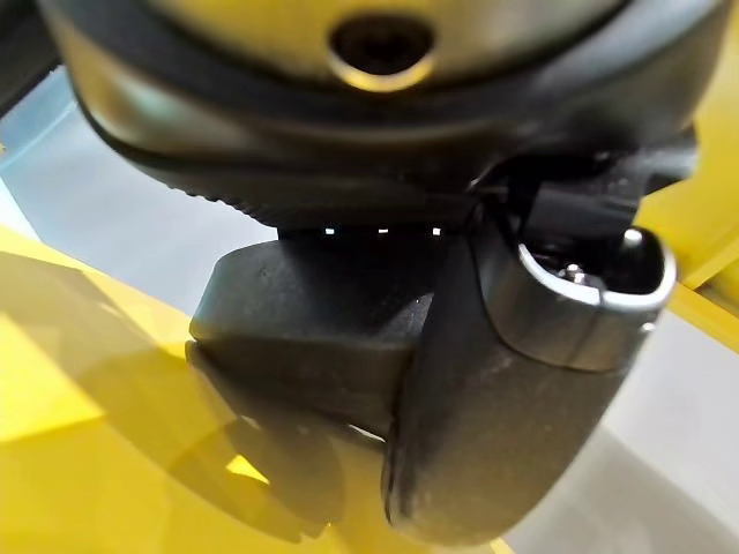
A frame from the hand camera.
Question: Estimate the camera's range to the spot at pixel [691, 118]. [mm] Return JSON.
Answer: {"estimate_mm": 56}

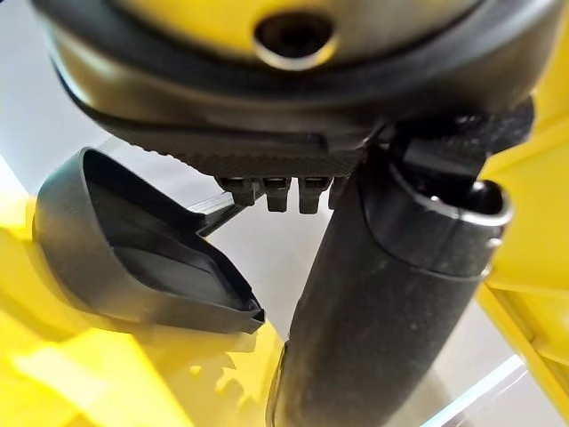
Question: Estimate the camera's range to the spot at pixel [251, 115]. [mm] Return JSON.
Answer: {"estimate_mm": 51}

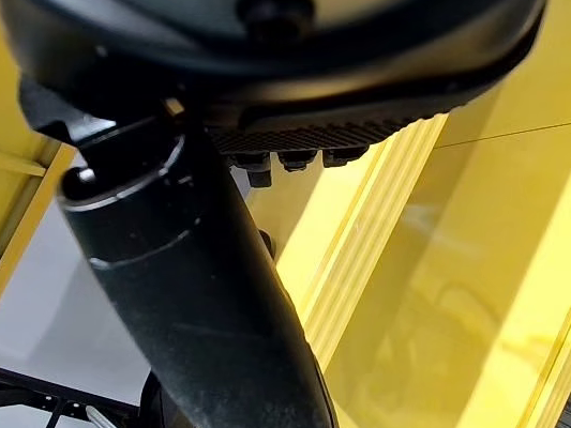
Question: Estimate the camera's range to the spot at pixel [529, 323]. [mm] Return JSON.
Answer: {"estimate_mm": 465}

